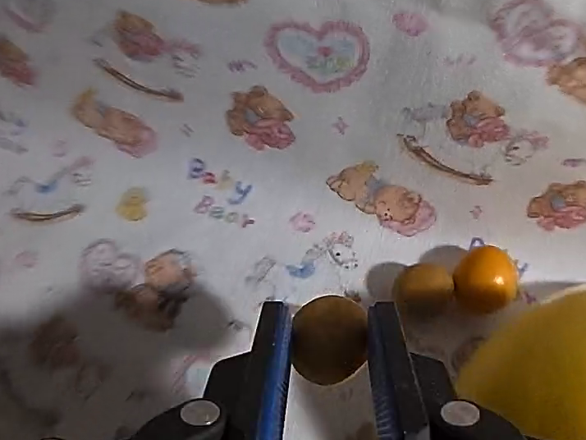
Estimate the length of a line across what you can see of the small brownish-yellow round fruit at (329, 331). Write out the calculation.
True span ≈ 2.4 cm
Edges: (327, 385), (331, 294)
Apparent span = sqrt((331 - 327)^2 + (385 - 294)^2) = 91 px
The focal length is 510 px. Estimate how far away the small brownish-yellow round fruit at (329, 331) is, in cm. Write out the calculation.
Distance from the camera = focal length * true span / apparent span = 510 * 2.4 / 91 = 13.5 cm
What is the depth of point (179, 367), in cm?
18.0
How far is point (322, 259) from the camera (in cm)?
21.6
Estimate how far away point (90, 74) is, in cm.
20.5
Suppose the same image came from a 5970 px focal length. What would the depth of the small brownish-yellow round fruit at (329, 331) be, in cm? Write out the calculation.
Distance from the camera = focal length * true span / apparent span = 5970 * 2.4 / 91 = 157.5 cm
